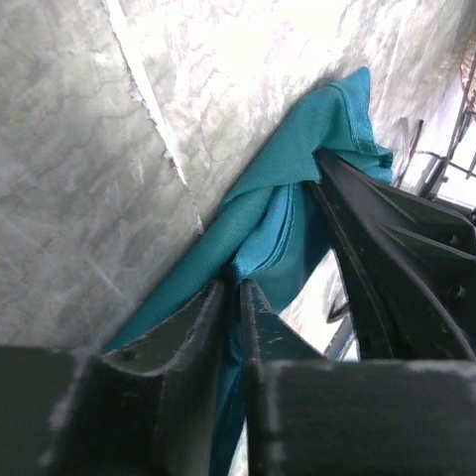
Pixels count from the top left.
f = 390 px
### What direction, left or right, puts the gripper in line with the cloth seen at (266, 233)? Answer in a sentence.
The side of the gripper that the cloth is on is the right.

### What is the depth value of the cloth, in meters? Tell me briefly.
The depth of the cloth is 0.146m.

